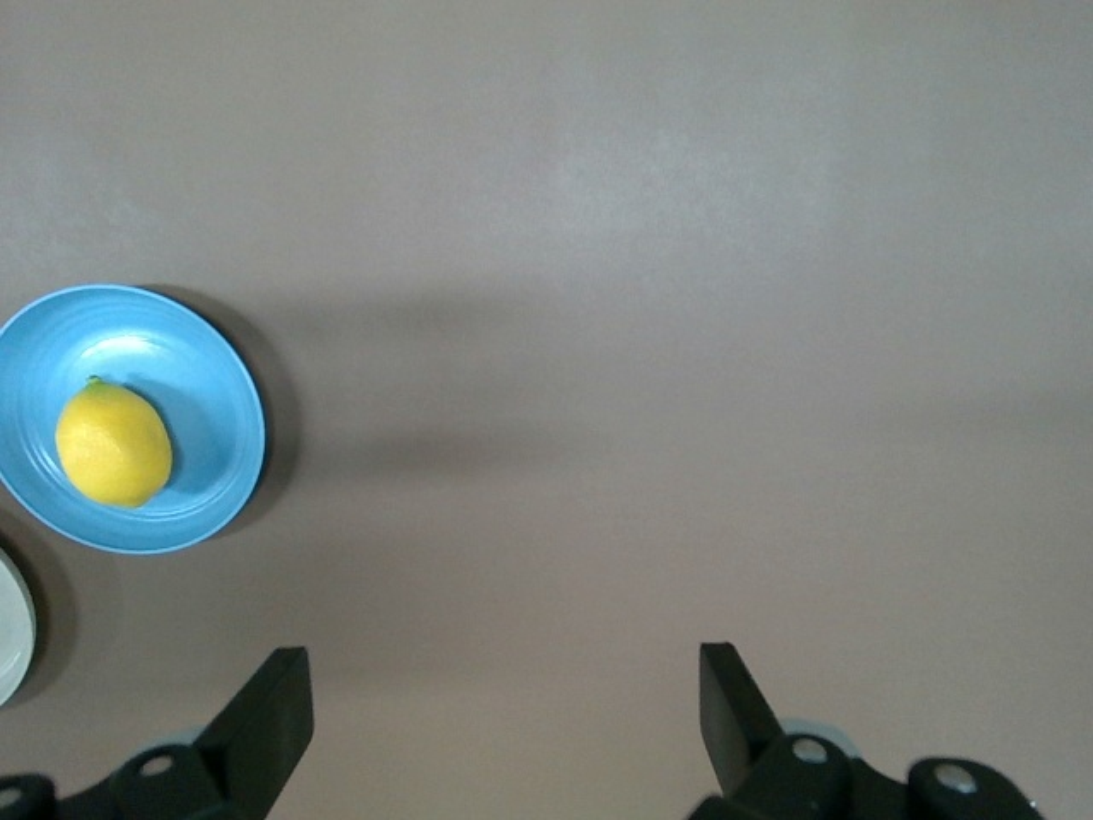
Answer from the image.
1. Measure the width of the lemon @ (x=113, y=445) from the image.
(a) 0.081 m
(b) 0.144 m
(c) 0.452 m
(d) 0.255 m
a
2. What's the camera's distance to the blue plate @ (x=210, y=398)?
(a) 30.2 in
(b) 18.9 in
b
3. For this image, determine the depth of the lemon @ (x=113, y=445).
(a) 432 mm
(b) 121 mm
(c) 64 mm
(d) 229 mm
a
